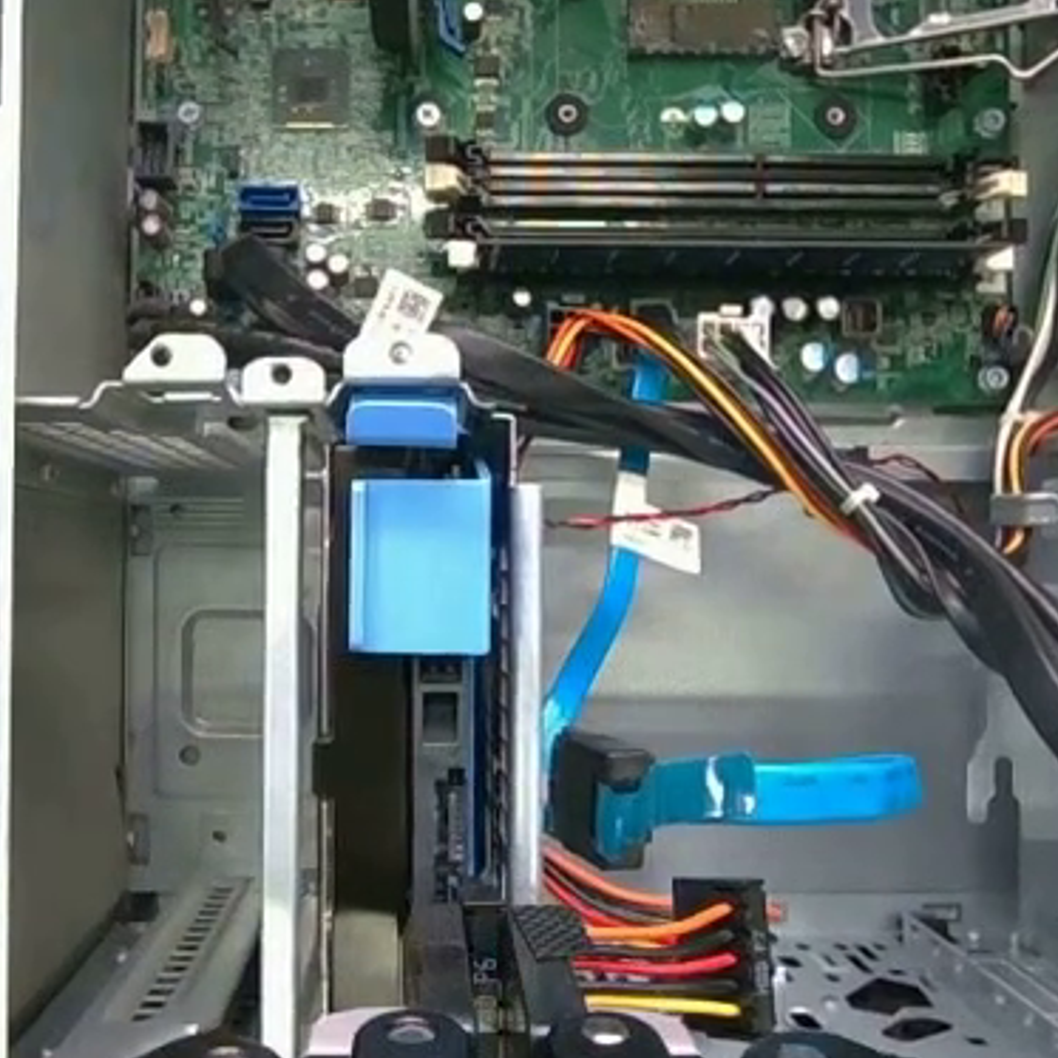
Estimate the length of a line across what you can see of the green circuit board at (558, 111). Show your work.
Actual size ≈ 24.3 cm
Edges: (143, 99), (1011, 125)
Size in the image = sqrt((1011 - 143)^2 + (125 - 99)^2) = 868 px
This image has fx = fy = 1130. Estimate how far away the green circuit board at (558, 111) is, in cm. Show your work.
Depth = focal length * actual size / size in the image = 1130 * 24.3 / 868 = 31.6 cm
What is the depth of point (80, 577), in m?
0.280
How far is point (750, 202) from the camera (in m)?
0.303
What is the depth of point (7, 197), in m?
0.163
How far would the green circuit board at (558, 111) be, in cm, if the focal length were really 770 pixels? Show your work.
Depth = focal length * actual size / size in the image = 770 * 24.3 / 868 = 21.6 cm
